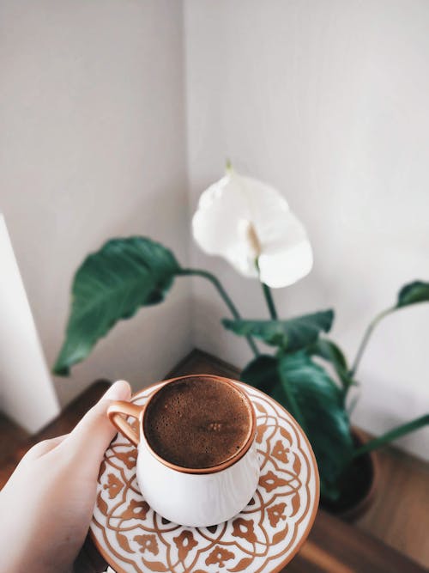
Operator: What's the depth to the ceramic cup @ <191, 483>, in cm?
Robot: 33.3 cm
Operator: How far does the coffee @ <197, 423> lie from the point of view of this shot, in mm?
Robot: 352 mm
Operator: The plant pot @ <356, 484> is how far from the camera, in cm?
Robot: 69.8 cm
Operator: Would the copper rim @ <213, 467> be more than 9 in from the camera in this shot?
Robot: yes
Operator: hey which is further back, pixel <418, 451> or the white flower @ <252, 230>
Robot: pixel <418, 451>
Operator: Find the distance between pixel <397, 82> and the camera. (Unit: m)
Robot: 0.536 m
